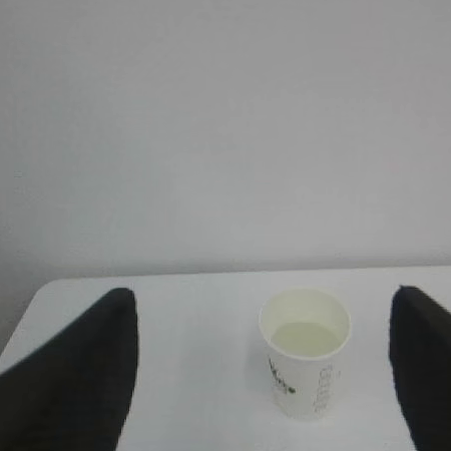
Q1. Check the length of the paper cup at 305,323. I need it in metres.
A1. 0.126 m.

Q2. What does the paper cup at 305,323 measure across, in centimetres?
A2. 6.4 cm.

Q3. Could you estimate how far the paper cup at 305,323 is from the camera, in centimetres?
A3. 50.0 cm.

